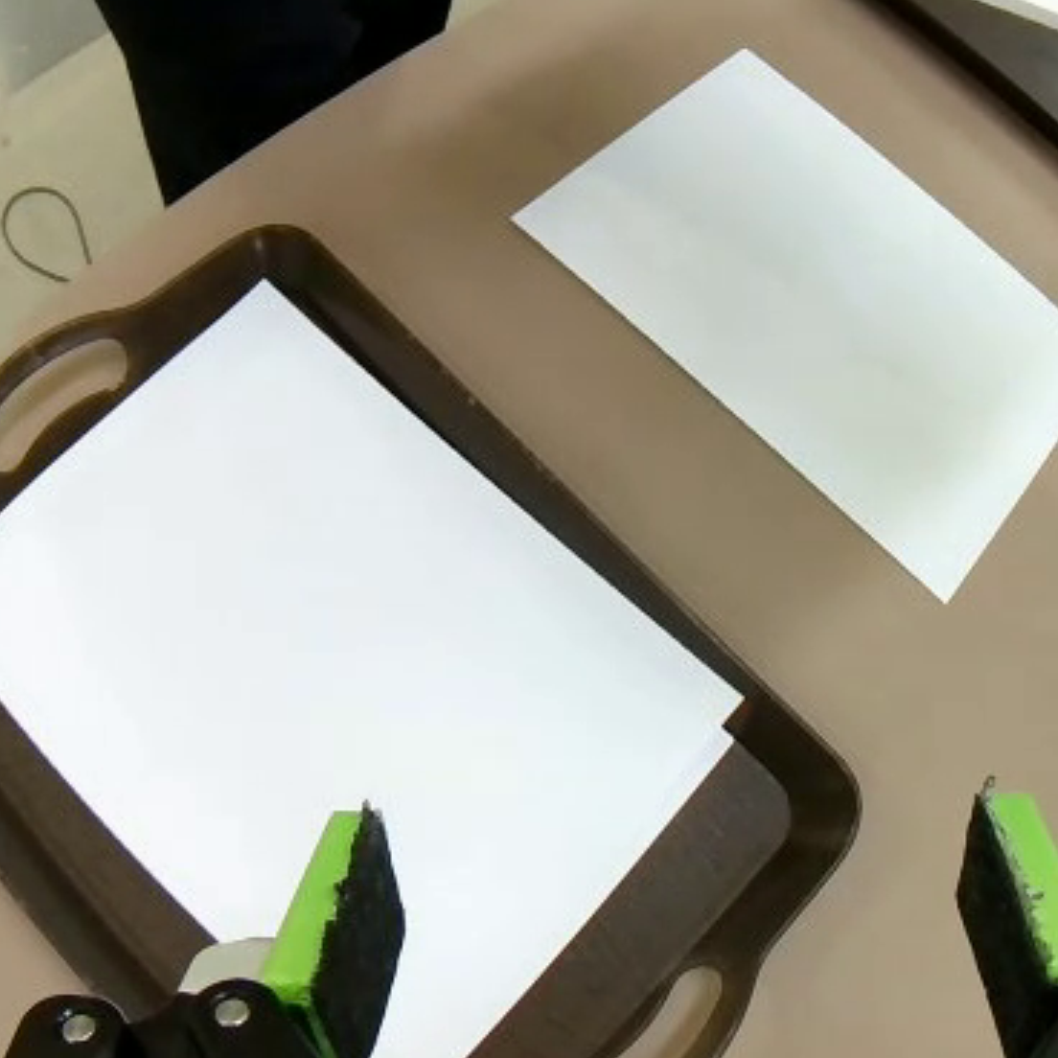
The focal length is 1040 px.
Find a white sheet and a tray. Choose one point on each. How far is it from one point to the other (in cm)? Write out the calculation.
White sheet: at (760, 242), depth ≈ 55.3 cm
Tray: at (748, 852), depth ≈ 43.2 cm
Difference across the image ≈ 29.4 cm
Depth difference = 55.3 - 43.2 = 12.1 cm
Straight-line distance = √(difference across the image² + depth difference²) = √(29.4² + 12.1²) = 31.8 cm
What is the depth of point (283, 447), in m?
0.446
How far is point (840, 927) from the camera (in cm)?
43.2
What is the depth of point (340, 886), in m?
0.118
